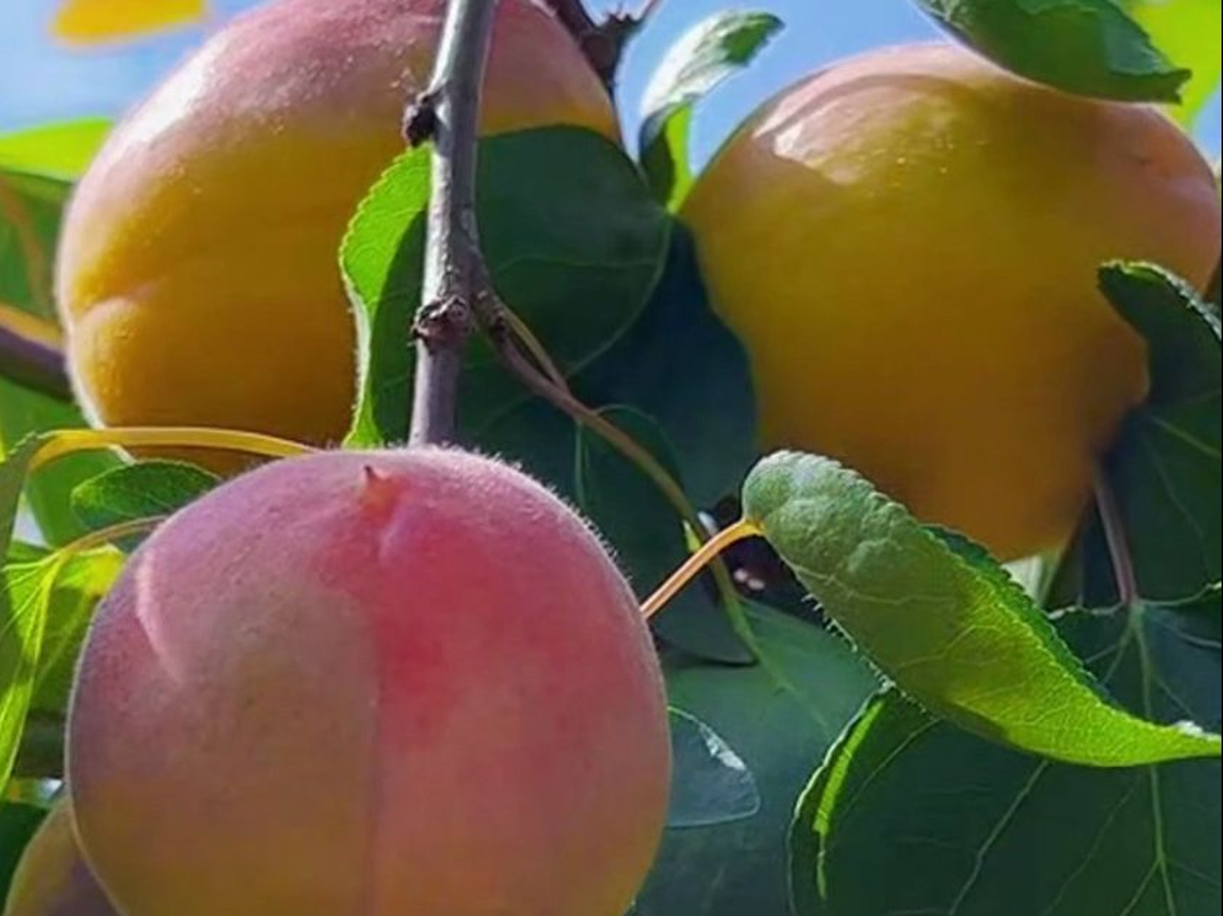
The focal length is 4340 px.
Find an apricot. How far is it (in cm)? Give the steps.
Position in the image: (368, 736)
Endpoints: (67, 759), (665, 717)
Span in pixels = √((665 − 67)² + (759 − 717)²) = 599 px
Physical span ≈ 4.6 cm
Depth = focal length × physical span ÷ span in pixels = 4340 × 4.6 ÷ 599 = 33.3 cm
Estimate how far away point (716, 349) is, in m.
0.434
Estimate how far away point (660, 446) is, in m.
0.419
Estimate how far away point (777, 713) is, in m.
0.404
